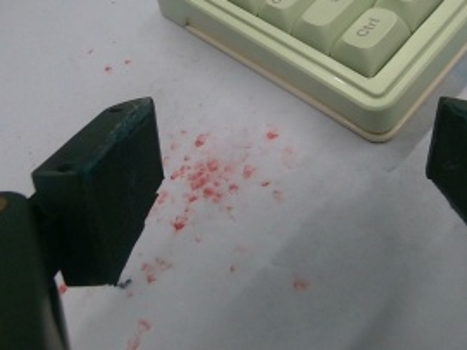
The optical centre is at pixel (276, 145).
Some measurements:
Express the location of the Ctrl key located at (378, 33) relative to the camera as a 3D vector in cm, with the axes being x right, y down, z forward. (3.3, -3.7, 12.2)
